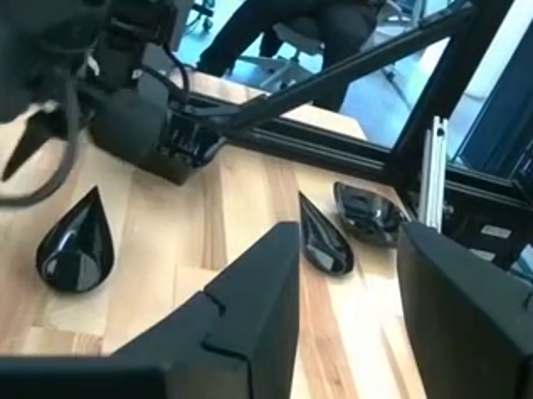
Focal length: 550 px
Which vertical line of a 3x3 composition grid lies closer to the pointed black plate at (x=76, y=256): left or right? left
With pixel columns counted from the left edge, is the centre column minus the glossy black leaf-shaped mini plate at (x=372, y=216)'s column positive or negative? negative
